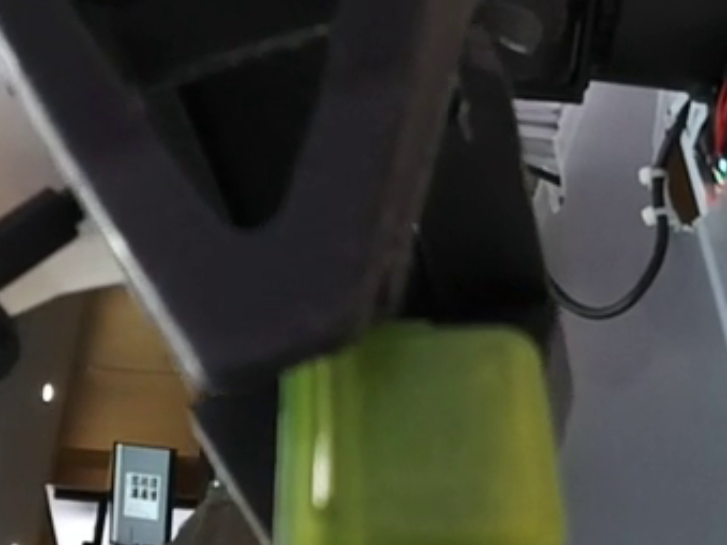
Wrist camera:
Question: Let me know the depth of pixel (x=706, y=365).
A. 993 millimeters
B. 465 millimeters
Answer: B.

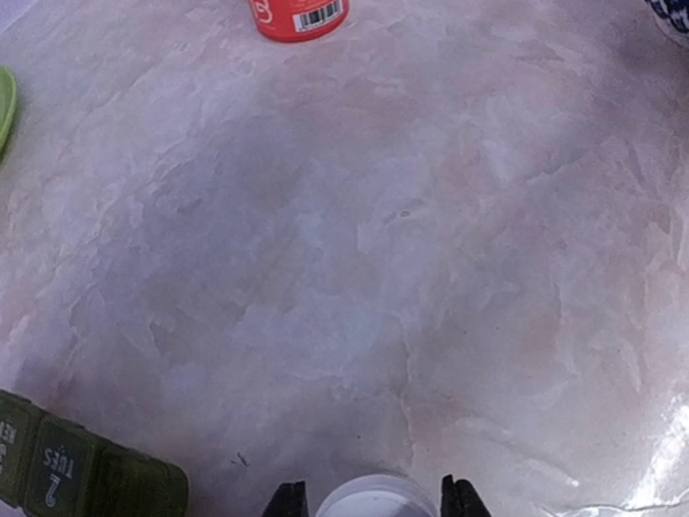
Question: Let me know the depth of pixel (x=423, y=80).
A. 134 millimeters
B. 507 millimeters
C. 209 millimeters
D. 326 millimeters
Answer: C.

